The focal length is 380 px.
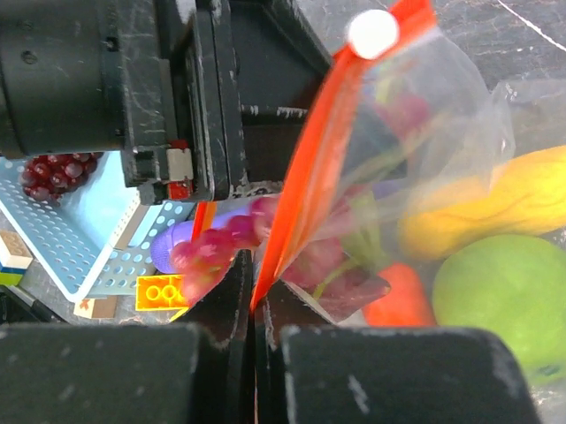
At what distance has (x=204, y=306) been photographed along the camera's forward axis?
0.089 m

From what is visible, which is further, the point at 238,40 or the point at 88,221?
the point at 88,221

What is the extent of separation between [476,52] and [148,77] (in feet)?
0.930

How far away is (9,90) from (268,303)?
0.316 feet

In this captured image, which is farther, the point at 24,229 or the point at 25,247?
the point at 25,247

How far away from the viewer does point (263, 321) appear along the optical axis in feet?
0.266

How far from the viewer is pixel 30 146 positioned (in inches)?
4.64

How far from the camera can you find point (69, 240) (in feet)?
1.351

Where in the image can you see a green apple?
(516,305)

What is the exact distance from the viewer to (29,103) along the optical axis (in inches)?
4.28

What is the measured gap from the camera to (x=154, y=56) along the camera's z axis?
0.110 m

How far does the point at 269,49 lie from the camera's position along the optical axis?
0.407ft

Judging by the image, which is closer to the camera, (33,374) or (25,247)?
(33,374)

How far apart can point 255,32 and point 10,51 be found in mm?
72

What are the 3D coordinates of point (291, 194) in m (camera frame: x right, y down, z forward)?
(0.002, -0.005, 0.114)

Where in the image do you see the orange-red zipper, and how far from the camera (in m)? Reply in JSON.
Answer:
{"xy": [306, 181], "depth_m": 0.119}

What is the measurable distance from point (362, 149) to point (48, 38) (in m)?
0.108

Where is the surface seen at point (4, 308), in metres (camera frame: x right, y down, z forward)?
(-0.362, 0.126, 0.470)

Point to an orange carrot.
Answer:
(406, 301)

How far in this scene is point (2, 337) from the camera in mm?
32
